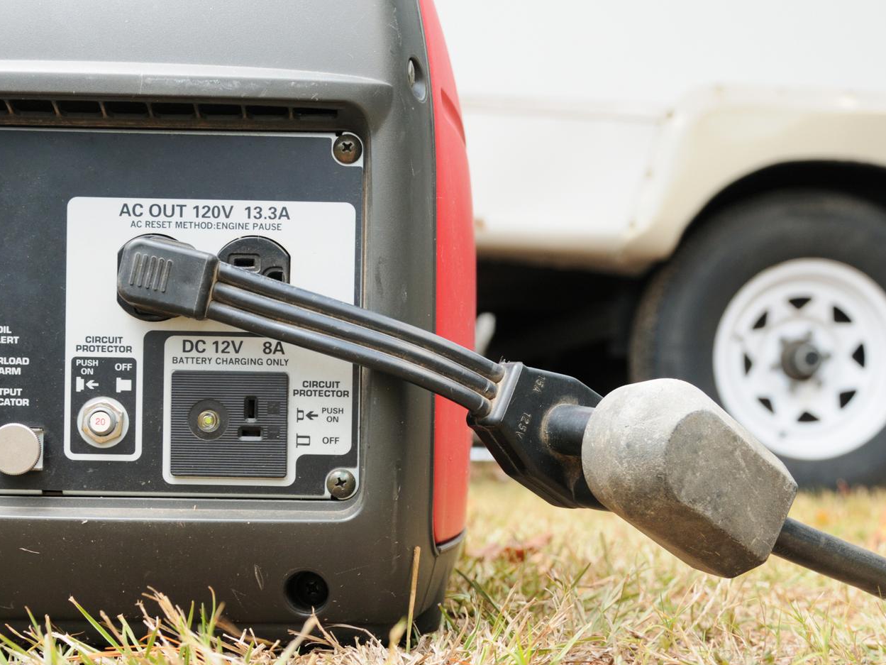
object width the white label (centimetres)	12.3
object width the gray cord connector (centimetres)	5.7
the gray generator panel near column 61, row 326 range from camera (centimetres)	58.0
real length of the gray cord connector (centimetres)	8.8
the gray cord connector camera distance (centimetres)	53.1
